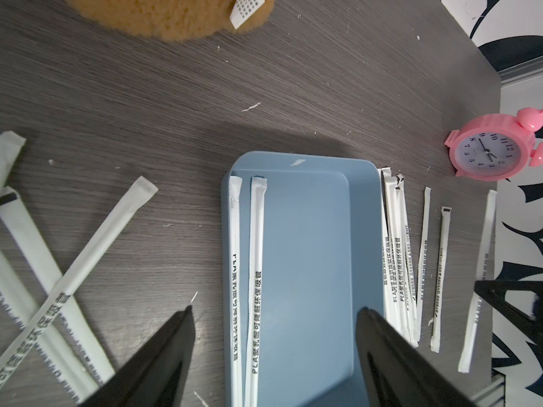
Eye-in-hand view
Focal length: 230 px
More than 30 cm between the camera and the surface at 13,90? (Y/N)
N.
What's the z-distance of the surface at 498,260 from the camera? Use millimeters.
That's 624 mm.
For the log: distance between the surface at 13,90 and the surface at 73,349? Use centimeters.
That's roughly 16.5 cm.
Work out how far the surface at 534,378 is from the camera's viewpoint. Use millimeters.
About 556 mm from the camera.
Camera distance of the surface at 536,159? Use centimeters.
The surface at 536,159 sits about 37.1 cm away.
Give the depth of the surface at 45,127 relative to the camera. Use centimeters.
Looks like 14.9 cm.
